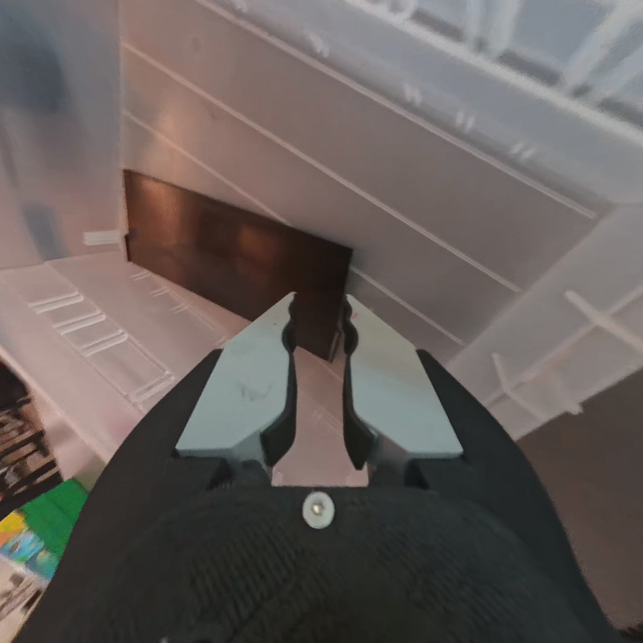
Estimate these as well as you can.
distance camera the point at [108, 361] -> 0.170 m
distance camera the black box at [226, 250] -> 0.179 m
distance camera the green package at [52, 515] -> 0.612 m
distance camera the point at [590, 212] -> 0.101 m
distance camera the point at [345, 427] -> 0.079 m
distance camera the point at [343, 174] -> 0.134 m
